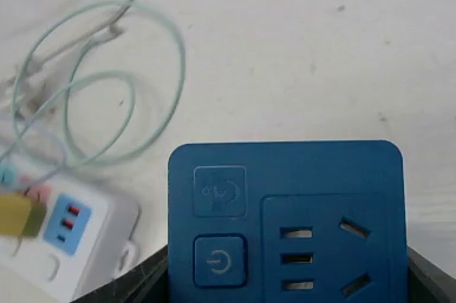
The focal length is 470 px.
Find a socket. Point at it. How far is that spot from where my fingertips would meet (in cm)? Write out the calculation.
Where the fingertips would meet: pixel (289, 251), depth ≈ 14.9 cm
Socket: pixel (291, 294), depth ≈ 11.1 cm
Ahead = object depth - fingertip depth = 11.1 - 14.9 = -3.8 cm
Right of the fingertips ≈ 0.1 cm
Down from the fingertips ≈ 0.6 cm
Straight-line distance = sqrt(ahead^2 + right^2 + down^2) = sqrt((-3.8)^2 + 0.1^2 + 0.6^2) = 3.8 cm
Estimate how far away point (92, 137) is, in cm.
35.4
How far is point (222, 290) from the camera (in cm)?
11.1
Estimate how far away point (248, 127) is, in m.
0.305
